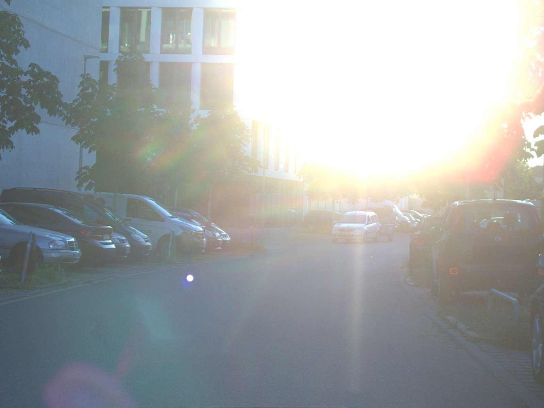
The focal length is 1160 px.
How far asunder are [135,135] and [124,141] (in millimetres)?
522

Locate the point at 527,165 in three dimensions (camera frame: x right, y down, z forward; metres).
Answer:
(5.05, -0.75, 23.07)

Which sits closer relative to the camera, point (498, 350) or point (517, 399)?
point (517, 399)

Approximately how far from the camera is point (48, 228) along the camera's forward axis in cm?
2368

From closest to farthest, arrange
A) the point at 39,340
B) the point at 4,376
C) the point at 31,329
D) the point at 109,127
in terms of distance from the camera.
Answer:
1. the point at 4,376
2. the point at 39,340
3. the point at 31,329
4. the point at 109,127

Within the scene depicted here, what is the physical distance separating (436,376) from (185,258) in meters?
23.2

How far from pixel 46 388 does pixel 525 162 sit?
1570 cm

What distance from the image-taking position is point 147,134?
1290 inches

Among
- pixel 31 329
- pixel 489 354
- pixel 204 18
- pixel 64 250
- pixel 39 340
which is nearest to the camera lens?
pixel 489 354

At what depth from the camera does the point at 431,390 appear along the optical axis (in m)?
9.35

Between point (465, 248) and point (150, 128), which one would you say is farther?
point (150, 128)

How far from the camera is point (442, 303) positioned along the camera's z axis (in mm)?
17751

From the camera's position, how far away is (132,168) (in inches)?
1277

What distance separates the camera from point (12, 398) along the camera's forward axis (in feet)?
28.6

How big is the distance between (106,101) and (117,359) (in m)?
23.4

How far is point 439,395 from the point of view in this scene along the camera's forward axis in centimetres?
908

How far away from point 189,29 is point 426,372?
64.6 meters

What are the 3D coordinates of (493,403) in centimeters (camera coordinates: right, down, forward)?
(165, 147, 869)

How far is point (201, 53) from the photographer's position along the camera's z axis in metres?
72.5

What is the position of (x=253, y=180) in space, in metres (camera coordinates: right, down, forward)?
(-0.73, -0.92, 45.37)

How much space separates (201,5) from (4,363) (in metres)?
63.6

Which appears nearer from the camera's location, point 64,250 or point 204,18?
point 64,250

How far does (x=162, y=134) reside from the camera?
3257 cm
